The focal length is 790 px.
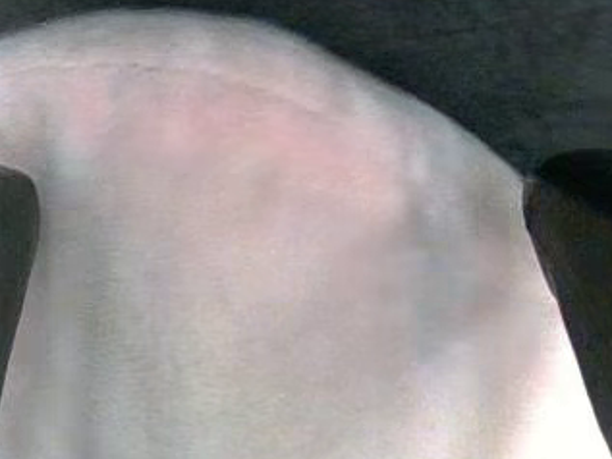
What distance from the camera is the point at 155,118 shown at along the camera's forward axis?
0.10 m

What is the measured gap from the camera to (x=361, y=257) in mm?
105

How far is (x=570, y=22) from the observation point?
4.06 inches

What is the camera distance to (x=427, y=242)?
107 millimetres

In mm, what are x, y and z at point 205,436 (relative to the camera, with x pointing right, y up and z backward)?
(-13, -27, -105)

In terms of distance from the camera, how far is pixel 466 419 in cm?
10.6

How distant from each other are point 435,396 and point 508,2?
0.170 feet

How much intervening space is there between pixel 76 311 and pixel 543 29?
0.237ft

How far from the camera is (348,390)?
4.16 inches

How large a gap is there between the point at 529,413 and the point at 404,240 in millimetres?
28

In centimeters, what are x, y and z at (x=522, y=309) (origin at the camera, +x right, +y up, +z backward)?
(2.9, -1.0, -10.9)

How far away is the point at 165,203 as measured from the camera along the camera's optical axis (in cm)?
10.2

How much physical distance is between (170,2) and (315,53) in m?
0.02

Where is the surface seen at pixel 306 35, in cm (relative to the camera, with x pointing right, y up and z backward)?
(0.0, 2.6, -10.2)

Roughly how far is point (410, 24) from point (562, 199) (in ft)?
0.10

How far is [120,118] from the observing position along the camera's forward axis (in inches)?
4.07

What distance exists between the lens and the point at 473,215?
0.11m
